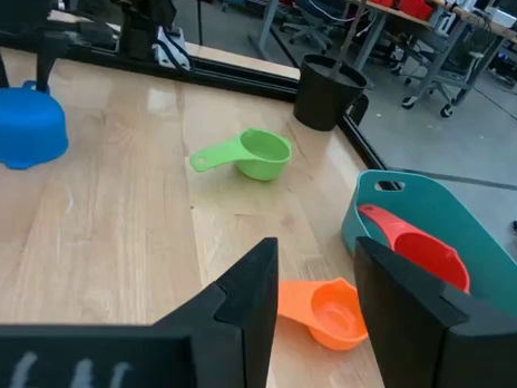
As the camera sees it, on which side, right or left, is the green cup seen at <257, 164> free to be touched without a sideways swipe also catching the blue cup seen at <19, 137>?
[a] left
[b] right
[b] right
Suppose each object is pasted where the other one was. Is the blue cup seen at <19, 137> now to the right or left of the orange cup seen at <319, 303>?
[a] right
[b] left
[a] right
